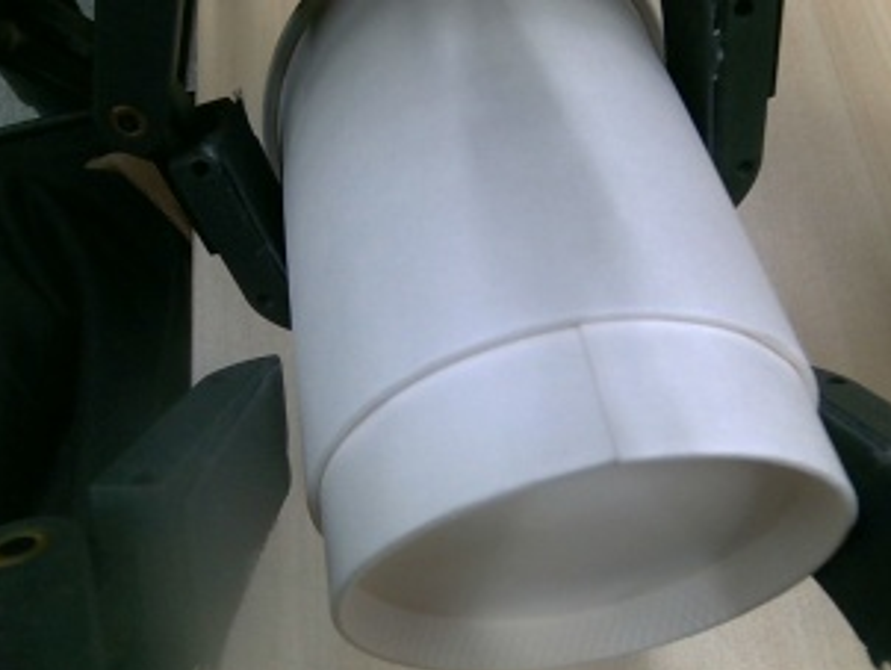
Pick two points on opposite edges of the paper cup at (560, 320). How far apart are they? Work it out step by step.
Real size ≈ 5.2 cm
Edge pixels: (296, 349), (775, 297)
Size in pixels = √((775 - 296)² + (349 - 297)²) = 482 px
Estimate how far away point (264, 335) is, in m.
0.17
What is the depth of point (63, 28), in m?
0.09
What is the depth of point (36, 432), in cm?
21.1
